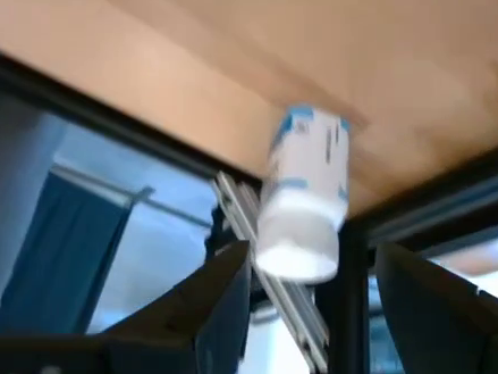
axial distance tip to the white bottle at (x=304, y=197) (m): 0.061
